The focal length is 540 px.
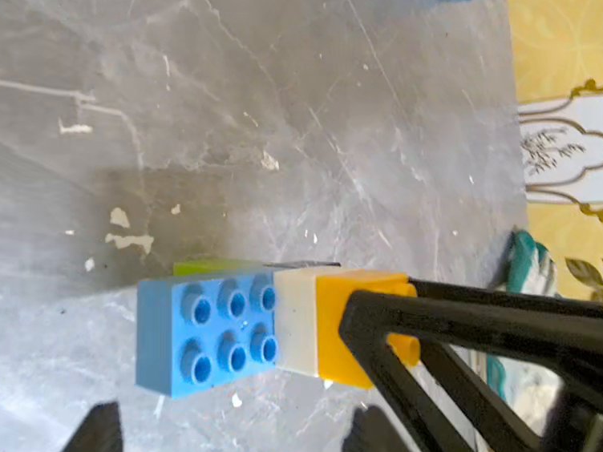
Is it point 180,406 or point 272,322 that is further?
point 180,406

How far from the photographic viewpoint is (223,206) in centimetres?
26.3

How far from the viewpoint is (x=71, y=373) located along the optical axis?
198 millimetres

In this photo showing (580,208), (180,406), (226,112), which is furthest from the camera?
(580,208)

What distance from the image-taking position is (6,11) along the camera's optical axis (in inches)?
6.71

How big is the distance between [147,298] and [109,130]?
0.233 feet

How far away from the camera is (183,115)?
241mm

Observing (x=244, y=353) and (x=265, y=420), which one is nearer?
(x=244, y=353)

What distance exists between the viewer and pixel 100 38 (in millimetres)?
203

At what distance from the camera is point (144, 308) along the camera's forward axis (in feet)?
0.587

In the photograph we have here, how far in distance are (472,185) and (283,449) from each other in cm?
33.5

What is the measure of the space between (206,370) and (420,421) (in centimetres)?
6.6

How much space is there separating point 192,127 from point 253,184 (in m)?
0.050

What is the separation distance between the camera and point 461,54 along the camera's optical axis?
1.773 feet

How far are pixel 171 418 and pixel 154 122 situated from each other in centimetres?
11.9

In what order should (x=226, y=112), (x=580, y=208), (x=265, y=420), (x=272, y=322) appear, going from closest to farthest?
1. (x=272, y=322)
2. (x=226, y=112)
3. (x=265, y=420)
4. (x=580, y=208)

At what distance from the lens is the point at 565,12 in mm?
707

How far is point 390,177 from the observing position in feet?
1.339

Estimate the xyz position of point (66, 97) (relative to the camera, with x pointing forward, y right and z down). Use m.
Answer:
(0.192, -0.090, -0.046)

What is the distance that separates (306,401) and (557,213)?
54.7 cm

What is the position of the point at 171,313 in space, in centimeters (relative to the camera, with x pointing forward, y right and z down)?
(17.0, -4.1, 2.5)

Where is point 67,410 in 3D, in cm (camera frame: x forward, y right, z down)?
(19.8, -8.6, 6.2)

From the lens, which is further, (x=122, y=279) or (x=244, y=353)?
(x=122, y=279)
